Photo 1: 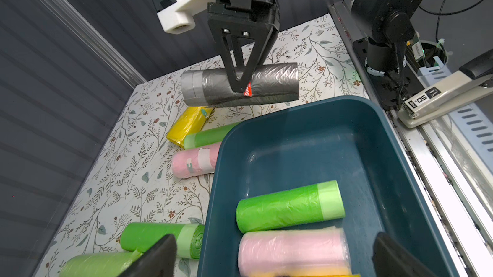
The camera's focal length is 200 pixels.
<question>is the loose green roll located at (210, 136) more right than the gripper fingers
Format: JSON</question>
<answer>{"estimate": false}</answer>
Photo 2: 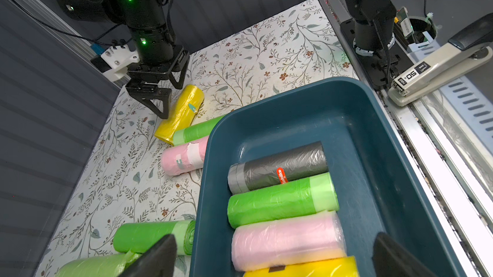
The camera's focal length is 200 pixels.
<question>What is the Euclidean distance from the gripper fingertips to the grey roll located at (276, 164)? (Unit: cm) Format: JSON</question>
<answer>{"estimate_cm": 19.0}</answer>
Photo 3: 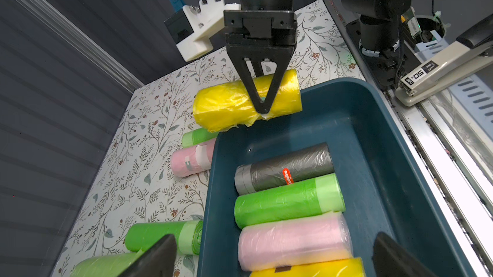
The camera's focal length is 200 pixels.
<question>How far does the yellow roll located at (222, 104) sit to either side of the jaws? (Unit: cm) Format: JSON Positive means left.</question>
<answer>{"left_cm": 6.0}</answer>
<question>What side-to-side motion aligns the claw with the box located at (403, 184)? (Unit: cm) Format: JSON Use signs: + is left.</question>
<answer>{"left_cm": -14.2}</answer>
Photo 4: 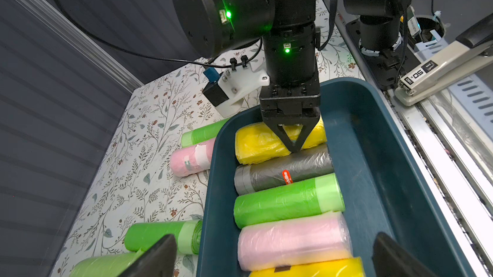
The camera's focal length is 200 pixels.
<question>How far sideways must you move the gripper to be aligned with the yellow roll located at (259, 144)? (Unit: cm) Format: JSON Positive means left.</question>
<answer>{"left_cm": 1.9}</answer>
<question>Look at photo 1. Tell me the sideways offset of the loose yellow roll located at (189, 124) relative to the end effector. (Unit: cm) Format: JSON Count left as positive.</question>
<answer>{"left_cm": 18.3}</answer>
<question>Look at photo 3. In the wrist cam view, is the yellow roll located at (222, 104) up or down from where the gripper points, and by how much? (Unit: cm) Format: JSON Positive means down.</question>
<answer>{"down_cm": -0.7}</answer>
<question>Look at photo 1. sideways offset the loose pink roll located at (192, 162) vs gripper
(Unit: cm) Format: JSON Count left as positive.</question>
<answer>{"left_cm": 14.7}</answer>
